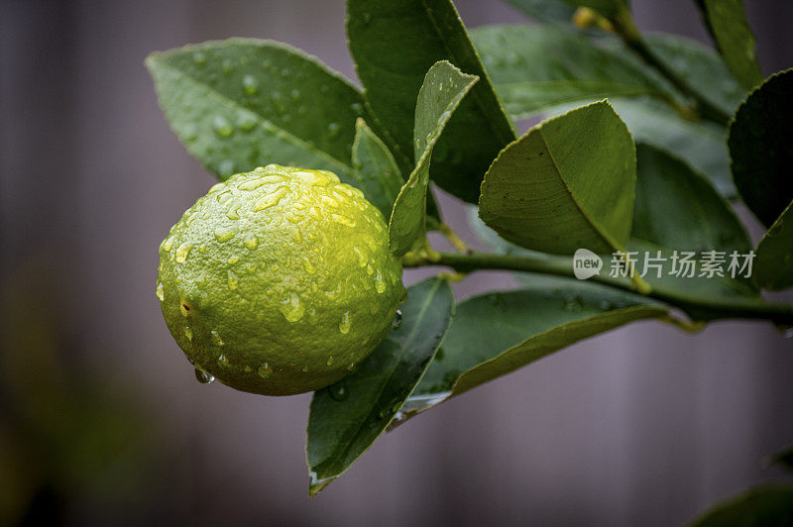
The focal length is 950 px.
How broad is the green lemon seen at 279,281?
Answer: about 51 mm
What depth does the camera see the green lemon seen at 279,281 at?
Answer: about 199 mm
